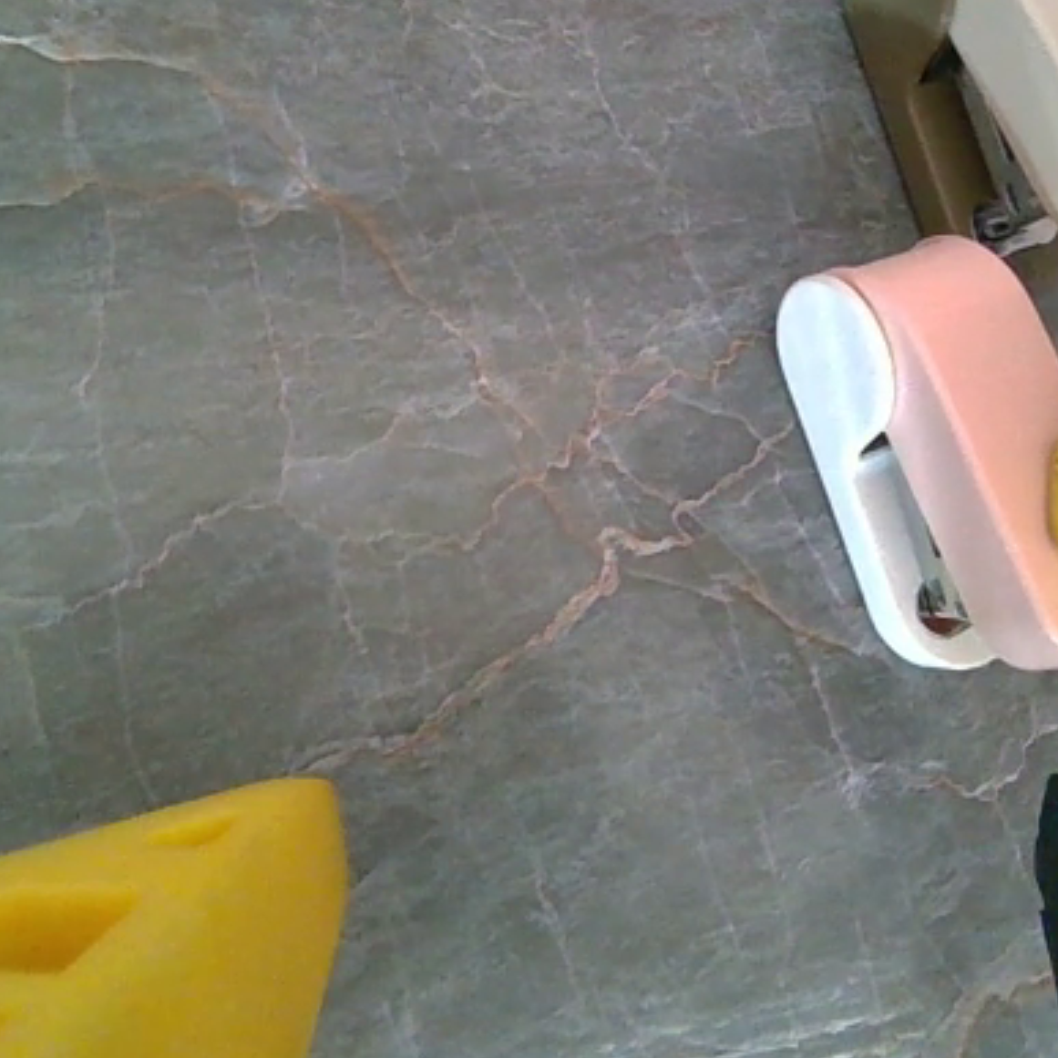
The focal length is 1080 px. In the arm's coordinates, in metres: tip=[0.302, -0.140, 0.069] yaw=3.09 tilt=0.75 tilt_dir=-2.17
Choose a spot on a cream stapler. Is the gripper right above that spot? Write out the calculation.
Cream stapler: pixel (1037, 113)
Going straight down, the gripper lands at: (506, 754)
Gap right in the image ≈ 0.069 m
Gap up in the image ≈ 0.091 m
Image right, in the arm's axes = (cos(yaw), sin(yaw)) = (cos(3.09), sin(3.09)) = (-0.999, 0.052)
Image up, in the arm's axes = (-sin(yaw), cos(yaw)) = (-0.052, -0.999)
Move = gap right × image right + gap up × image up = 0.069 × (-0.999, 0.052) + 0.091 × (-0.052, -0.999) = (-0.074, -0.087) m
Target = tip + move = (0.302, -0.140) + (-0.074, -0.087) = (0.228, -0.227) m
Distance to move = √((-0.074)² + (-0.087)²) = 0.114 m
Lined up (within 0.02 m)? 0.114 ≥ 0.02, so no
